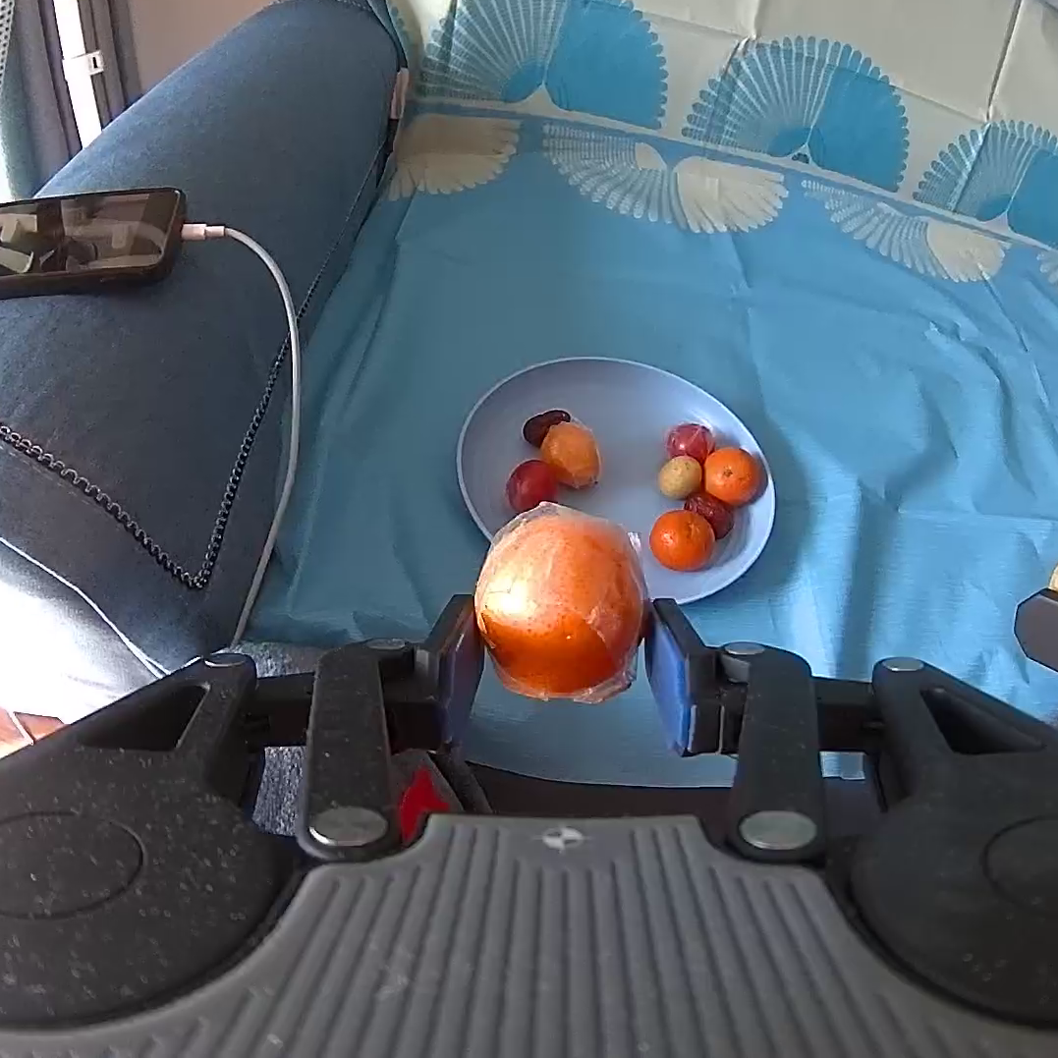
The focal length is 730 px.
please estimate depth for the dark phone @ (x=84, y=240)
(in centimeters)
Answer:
~30.3 centimeters
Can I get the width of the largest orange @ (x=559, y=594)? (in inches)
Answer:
~1.2 inches
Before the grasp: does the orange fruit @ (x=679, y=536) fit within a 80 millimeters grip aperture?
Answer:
yes
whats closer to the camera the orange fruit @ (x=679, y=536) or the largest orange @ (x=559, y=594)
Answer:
the largest orange
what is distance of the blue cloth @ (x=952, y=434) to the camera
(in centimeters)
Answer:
~54.8 centimeters
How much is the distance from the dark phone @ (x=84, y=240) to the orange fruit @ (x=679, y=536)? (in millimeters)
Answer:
~363 millimeters
